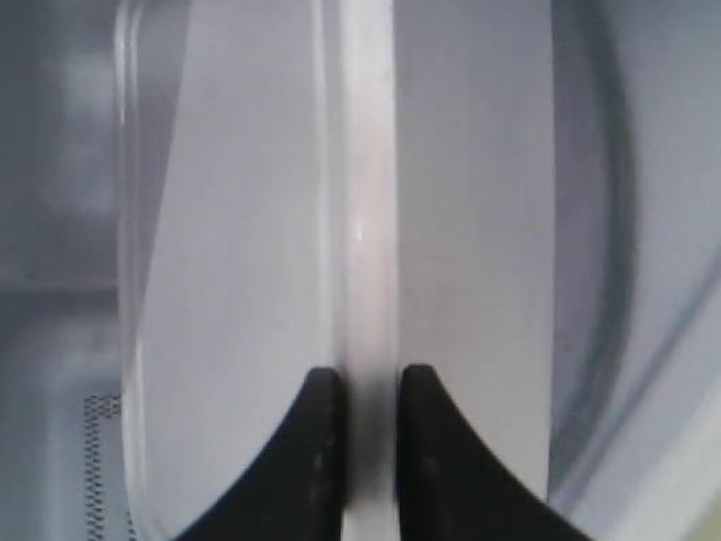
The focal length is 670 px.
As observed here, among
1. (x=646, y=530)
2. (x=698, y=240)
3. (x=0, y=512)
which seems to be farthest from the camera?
(x=0, y=512)

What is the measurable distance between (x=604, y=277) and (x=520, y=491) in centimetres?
10.5

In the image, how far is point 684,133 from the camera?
0.481ft

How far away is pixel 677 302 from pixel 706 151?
3.4 cm

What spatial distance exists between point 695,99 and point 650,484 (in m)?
0.094

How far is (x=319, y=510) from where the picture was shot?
0.256ft

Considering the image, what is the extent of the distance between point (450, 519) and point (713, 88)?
111mm

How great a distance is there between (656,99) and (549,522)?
11.3 centimetres

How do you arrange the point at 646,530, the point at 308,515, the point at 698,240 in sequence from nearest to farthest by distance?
the point at 308,515
the point at 698,240
the point at 646,530

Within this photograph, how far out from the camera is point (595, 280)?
0.175 m

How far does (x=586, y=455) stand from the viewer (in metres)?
0.182

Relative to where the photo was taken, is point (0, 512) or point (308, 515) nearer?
point (308, 515)

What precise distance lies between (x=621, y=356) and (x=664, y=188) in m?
0.043

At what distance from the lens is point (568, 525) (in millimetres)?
73

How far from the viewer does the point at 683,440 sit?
166 mm

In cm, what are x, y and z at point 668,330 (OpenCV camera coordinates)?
(7.1, 1.4, 15.7)

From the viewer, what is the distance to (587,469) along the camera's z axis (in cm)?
18.2

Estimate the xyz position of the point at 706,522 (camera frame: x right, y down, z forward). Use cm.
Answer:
(10.3, 7.5, 20.5)

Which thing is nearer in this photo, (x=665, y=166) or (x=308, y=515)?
(x=308, y=515)

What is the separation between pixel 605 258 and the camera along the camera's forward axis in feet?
0.563

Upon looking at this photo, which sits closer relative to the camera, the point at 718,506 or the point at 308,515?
the point at 308,515

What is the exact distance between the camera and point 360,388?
10.9cm

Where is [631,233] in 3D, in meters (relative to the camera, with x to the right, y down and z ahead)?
(0.066, -0.009, 0.164)
